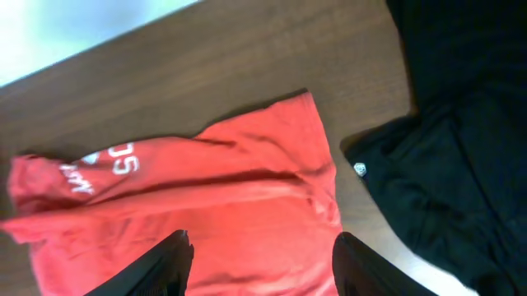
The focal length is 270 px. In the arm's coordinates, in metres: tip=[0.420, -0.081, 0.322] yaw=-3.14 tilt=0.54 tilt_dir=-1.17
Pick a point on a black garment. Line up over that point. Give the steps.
Black garment: at (445, 141)
Where the gripper would land: (310, 183)
Gap right in the picture ≈ 0.183 m
Gap up in the picture ≈ 0.063 m
Picture right, in the arm's axes = (cos(yaw), sin(yaw)) = (cos(-3.14), sin(-3.14)) = (-1.000, -0.002)
Picture up, in the arm's axes = (-sin(yaw), cos(yaw)) = (0.002, -1.000)
Move = gap right * picture right + gap up * picture up = 0.183 * (-1.000, -0.002) + 0.063 * (0.002, -1.000) = (-0.183, -0.063) m
Goal = tip + move = (0.420, -0.081) + (-0.183, -0.063) = (0.237, -0.144) m
Length of the move = sqrt((-0.183)^2 + (-0.063)^2) = 0.194 m
Already lined up (within 0.02 m)? 0.194 >= 0.02, so no
